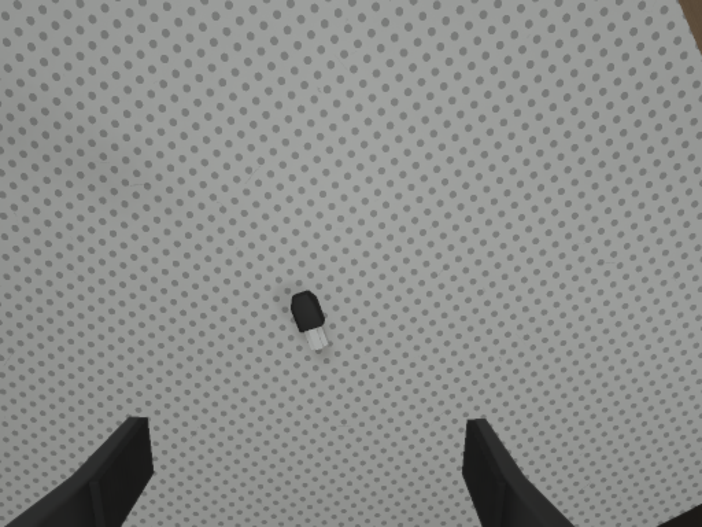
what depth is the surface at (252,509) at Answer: approximately 0.310 meters
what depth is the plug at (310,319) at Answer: approximately 0.255 meters
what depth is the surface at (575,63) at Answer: approximately 0.231 meters
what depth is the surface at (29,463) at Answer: approximately 0.296 meters
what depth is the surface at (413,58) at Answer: approximately 0.229 meters
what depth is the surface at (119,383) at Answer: approximately 0.280 meters
